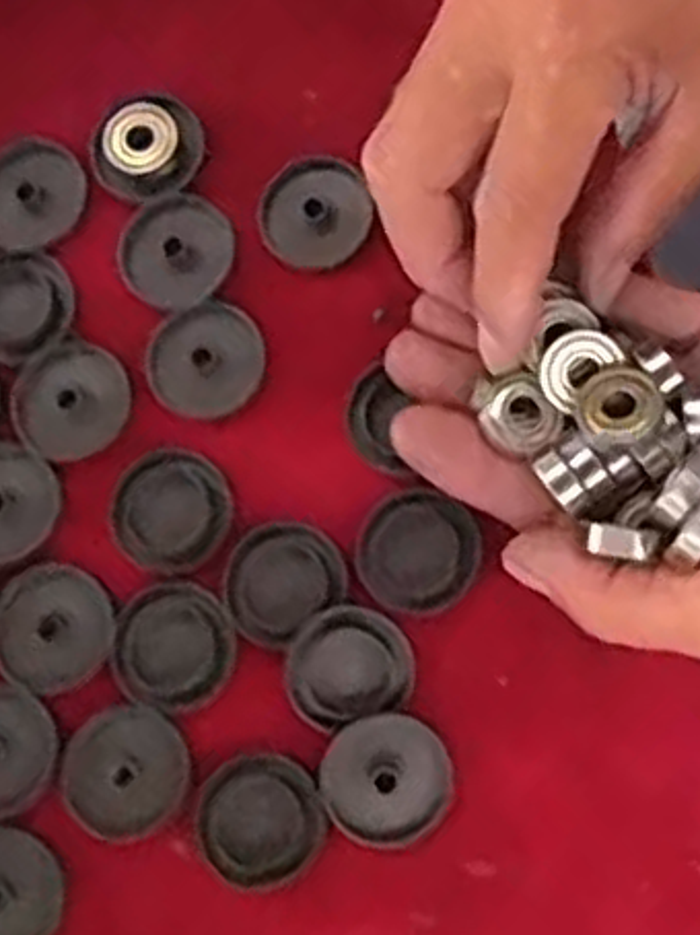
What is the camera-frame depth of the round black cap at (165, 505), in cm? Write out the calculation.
Edge pixels: (173, 449), (173, 575)
Real size across the view ≈ 3.5 cm
Size in pixels = 575 - 449 = 126 px
Focal length ≈ 1260 px
Depth = focal length · real size / size in pixels = 1260 · 3.5 / 126 = 35.0 cm
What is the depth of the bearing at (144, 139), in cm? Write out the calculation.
Edge pixels: (98, 138), (180, 138)
Real size across the view ≈ 2.4 cm
Size in pixels = 180 - 98 = 82 px
Depth = focal length · real size / size in pixels = 1260 · 2.4 / 82 = 36.9 cm
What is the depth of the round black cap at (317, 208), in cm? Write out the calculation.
Edge pixels: (258, 215), (375, 215)
Real size across the view ≈ 3.4 cm
Size in pixels = 375 - 258 = 117 px
Depth = focal length · real size / size in pixels = 1260 · 3.4 / 117 = 36.6 cm
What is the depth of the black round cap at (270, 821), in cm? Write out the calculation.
Edge pixels: (261, 752), (261, 890)
Real size across the view ≈ 3.6 cm
Size in pixels = 890 - 752 = 138 px
Depth = focal length · real size / size in pixels = 1260 · 3.6 / 138 = 32.9 cm
